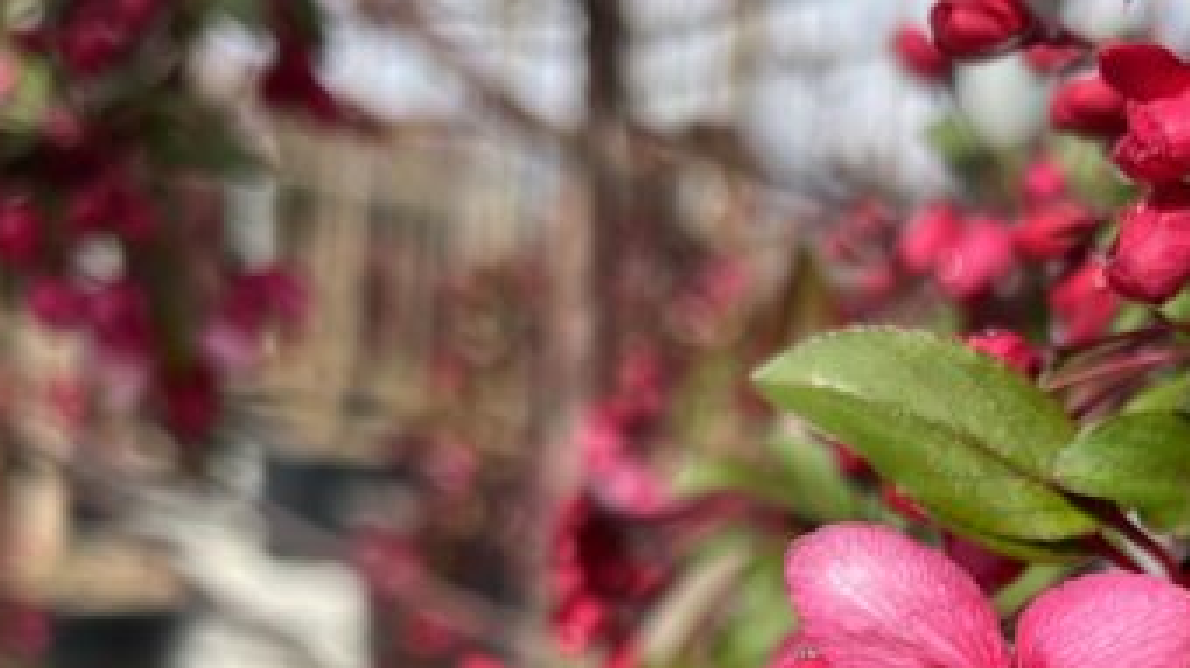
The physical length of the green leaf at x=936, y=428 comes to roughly 0.03 meters.
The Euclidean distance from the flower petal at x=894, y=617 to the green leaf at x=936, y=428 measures 0.02 meters.
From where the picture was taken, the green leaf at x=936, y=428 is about 0.28 meters away.
